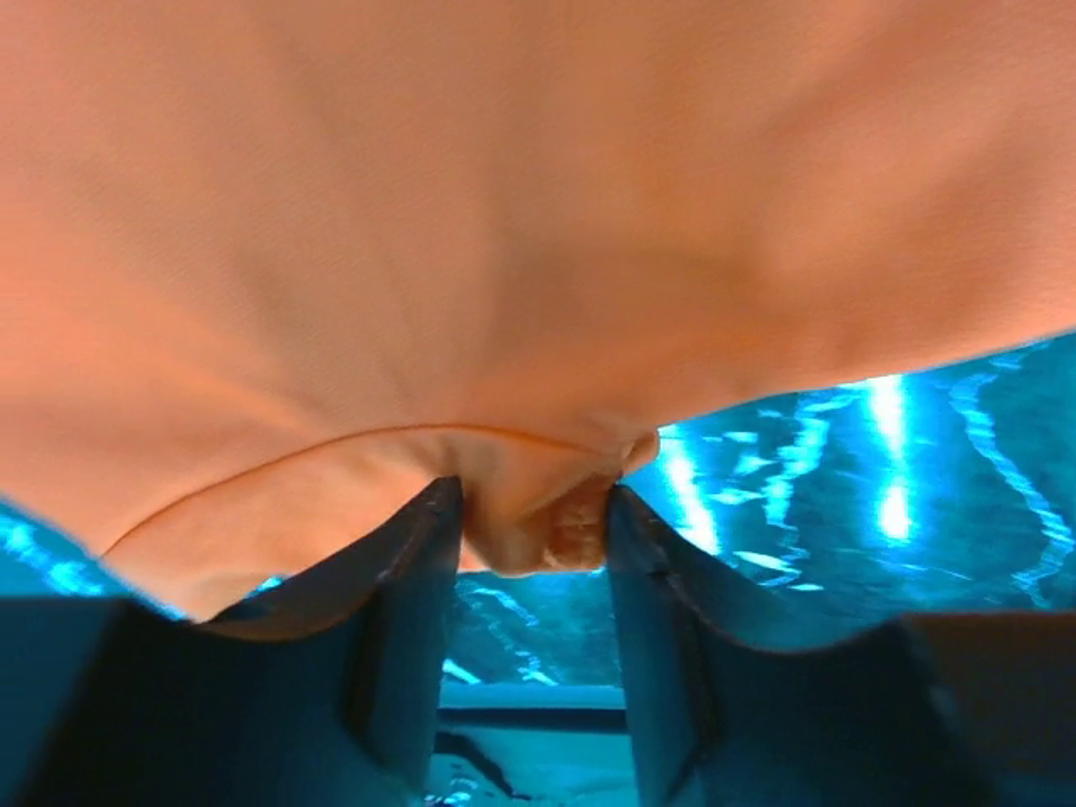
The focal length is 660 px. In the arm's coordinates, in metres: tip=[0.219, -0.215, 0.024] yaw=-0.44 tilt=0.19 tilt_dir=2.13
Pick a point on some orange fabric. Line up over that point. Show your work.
Orange fabric: at (338, 253)
Spot straight below the gripper: (532, 494)
Gap right in the image ~ -0.041 m
Gap up in the image ~ 0.052 m
Image right, in the arm's axes = (cos(yaw), sin(yaw)) = (cos(-0.44), sin(-0.44)) = (0.905, -0.426)
Image up, in the arm's axes = (-sin(yaw), cos(yaw)) = (0.426, 0.905)
Move = gap right * image right + gap up * image up = -0.041 * (0.905, -0.426) + 0.052 * (0.426, 0.905) = (-0.015, 0.065) m
Target = tip + move = (0.219, -0.215) + (-0.015, 0.065) = (0.204, -0.150) m
Distance to move = sqrt((-0.015)**2 + 0.065**2) = 0.067 m
Lined up already (within 0.02 m)? 0.067 >= 0.02, so no
